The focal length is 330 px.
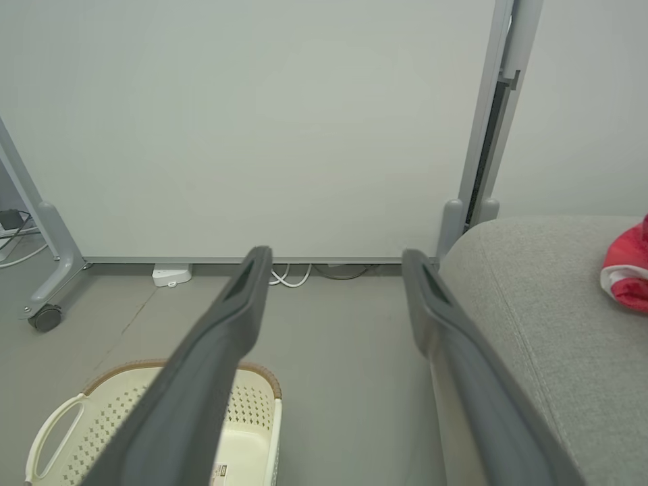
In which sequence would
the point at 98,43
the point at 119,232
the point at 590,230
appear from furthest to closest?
the point at 119,232, the point at 98,43, the point at 590,230

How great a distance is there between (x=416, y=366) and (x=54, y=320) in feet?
2.721

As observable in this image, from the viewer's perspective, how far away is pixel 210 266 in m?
0.947

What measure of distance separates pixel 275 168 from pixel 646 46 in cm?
71.0

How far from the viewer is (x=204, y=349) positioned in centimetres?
7.3

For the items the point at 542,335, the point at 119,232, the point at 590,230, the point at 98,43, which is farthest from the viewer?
the point at 119,232

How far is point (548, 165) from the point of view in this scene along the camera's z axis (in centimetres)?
65.1

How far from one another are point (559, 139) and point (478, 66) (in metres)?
0.229

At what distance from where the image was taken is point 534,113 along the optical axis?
594mm

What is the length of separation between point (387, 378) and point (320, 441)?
0.172 metres

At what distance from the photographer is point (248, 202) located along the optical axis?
2.457ft

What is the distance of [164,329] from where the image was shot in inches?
30.07

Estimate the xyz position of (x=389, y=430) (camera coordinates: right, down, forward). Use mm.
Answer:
(112, 321, 555)

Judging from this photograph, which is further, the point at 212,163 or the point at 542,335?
the point at 212,163

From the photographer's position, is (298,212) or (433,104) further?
(298,212)

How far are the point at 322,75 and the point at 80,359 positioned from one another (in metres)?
0.760

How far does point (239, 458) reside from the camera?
520 millimetres

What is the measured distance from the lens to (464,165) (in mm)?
664

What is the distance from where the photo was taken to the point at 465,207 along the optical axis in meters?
0.722

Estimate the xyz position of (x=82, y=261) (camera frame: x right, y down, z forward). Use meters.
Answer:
(-0.634, 0.049, 0.875)

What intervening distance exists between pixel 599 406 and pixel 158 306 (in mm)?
859

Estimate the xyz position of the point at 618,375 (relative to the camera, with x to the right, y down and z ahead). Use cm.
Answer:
(22.4, 10.1, 23.2)
